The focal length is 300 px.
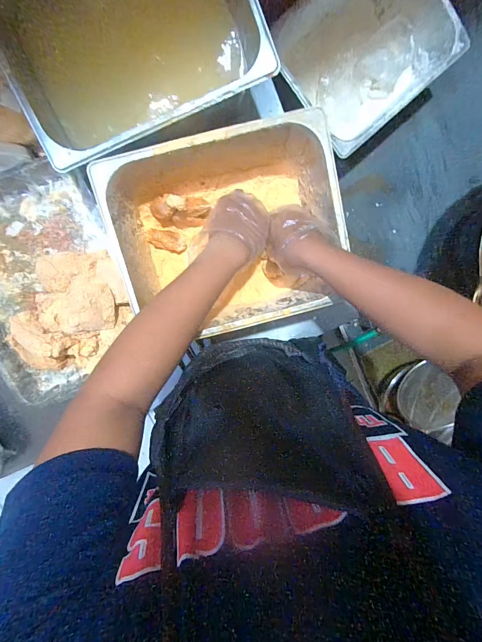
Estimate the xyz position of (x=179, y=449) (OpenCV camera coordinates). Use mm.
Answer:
(-66, 139, 318)

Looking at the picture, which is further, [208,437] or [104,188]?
[104,188]

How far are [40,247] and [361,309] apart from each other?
564mm

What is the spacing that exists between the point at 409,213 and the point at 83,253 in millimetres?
767

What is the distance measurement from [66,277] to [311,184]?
0.446 meters

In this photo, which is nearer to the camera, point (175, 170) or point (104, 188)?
point (104, 188)

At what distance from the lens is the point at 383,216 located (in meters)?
0.786

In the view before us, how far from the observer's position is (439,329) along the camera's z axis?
336 millimetres

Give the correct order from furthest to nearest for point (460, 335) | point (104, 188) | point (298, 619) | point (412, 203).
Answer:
1. point (412, 203)
2. point (104, 188)
3. point (460, 335)
4. point (298, 619)

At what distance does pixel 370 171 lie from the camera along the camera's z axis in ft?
2.530

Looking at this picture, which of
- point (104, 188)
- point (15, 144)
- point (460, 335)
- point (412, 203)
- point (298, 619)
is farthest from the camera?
point (412, 203)

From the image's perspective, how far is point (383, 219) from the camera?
78.7 cm

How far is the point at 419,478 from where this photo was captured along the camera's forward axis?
20.3cm

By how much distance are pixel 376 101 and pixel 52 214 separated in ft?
2.426

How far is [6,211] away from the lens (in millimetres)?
518

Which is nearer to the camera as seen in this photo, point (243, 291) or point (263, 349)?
point (263, 349)

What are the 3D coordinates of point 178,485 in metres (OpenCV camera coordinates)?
(-0.062, 0.164, 0.294)

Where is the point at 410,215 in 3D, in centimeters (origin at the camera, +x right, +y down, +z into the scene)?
(43.5, -27.1, 75.9)

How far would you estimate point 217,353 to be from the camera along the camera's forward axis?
0.447m

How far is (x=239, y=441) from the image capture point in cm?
34.2

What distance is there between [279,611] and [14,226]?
26.26 inches

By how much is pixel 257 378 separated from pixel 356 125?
0.669 metres

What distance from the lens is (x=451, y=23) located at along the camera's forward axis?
1.868 ft
